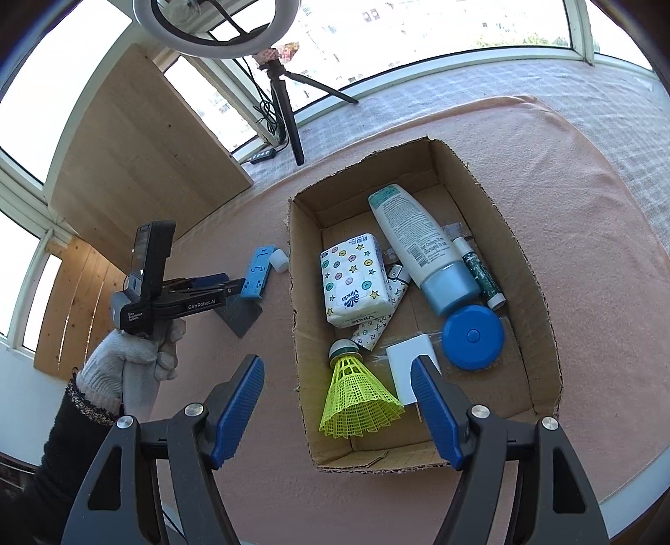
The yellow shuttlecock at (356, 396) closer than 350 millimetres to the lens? Yes
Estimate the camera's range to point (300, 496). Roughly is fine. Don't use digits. One hundred ninety-six millimetres
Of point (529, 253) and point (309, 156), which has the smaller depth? Point (529, 253)
